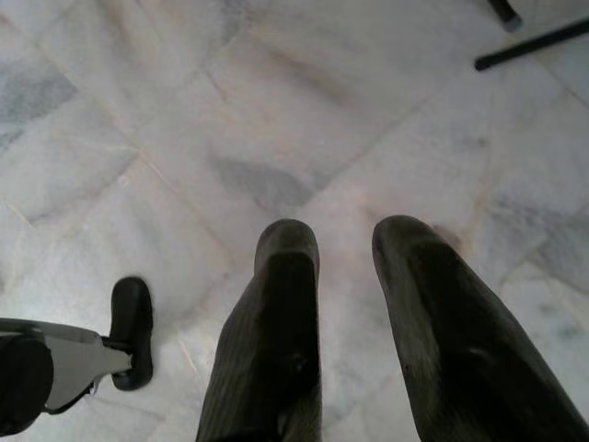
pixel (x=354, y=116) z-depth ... 66 centimeters.
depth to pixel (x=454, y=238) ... 64 centimeters.
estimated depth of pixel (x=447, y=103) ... 65 centimeters.
